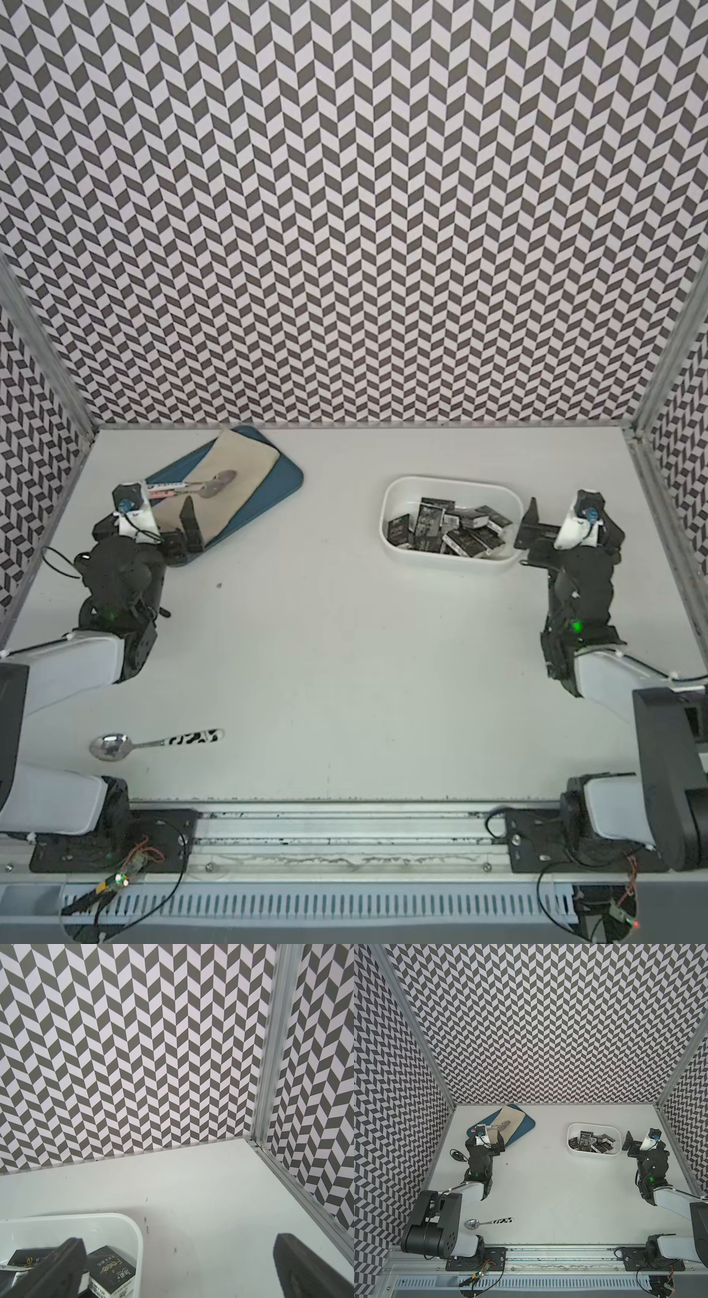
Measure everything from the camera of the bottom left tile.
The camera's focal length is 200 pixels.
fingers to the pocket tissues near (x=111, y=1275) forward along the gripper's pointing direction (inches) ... 2.9
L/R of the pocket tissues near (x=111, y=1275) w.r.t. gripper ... left
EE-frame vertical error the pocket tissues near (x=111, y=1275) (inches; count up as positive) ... -6.4
